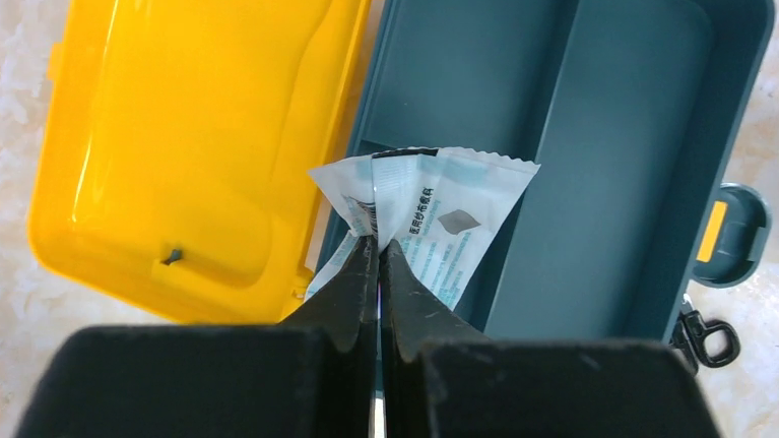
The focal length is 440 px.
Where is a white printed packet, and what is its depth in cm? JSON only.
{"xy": [426, 199], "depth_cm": 13.0}
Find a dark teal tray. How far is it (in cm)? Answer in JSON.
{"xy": [566, 59], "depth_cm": 19.3}
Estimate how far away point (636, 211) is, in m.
0.21
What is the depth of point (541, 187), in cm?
20.6
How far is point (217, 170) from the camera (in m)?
0.23
